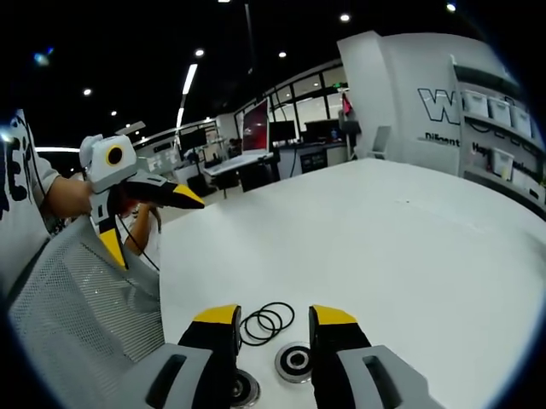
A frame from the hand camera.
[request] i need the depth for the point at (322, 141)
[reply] Roughly 2.19 metres.
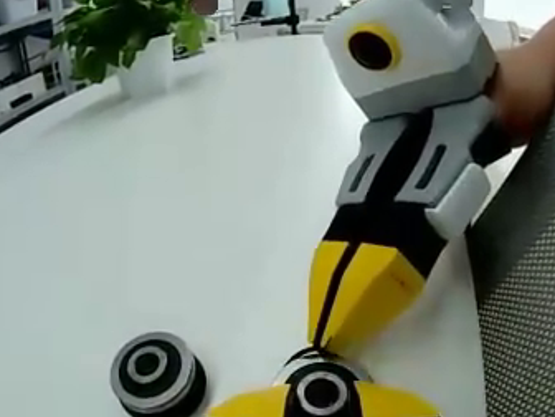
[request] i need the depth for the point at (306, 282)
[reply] Roughly 0.19 metres.
